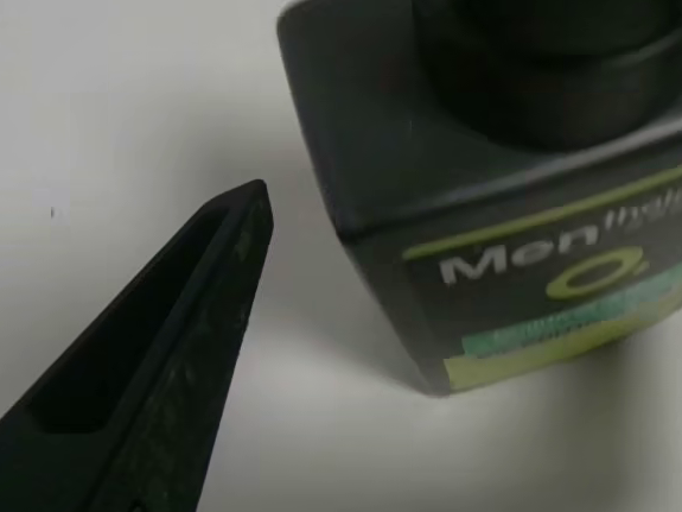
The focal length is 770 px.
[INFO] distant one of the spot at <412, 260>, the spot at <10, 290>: the spot at <10, 290>
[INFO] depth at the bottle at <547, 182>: 80 millimetres
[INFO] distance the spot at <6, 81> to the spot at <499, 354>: 168 millimetres
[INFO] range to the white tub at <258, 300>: not visible
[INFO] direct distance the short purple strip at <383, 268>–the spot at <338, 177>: not in frame
